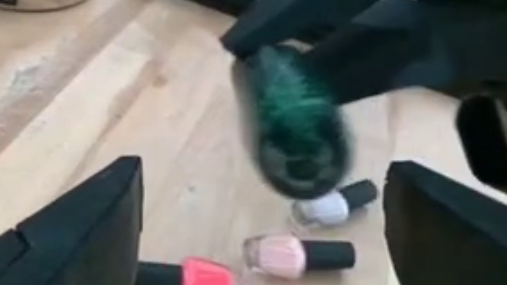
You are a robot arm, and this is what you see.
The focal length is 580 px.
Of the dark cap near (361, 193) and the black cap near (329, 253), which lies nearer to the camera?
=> The black cap
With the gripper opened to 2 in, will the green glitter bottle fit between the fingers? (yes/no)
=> Yes
